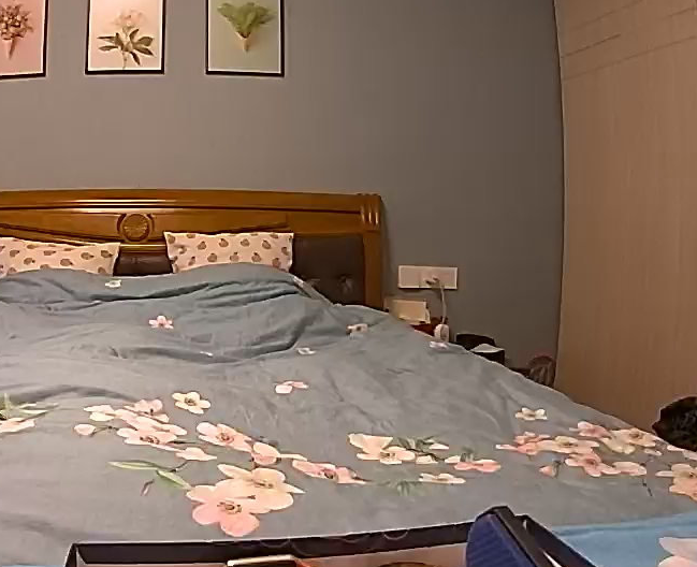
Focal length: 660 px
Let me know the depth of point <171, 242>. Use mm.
Roughly 2218 mm from the viewpoint.
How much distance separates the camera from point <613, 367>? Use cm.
245.4 cm from the camera.
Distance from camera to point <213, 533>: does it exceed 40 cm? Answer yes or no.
Yes.
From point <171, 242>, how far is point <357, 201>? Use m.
It's about 0.725 m.
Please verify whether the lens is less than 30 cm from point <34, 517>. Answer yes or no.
No.
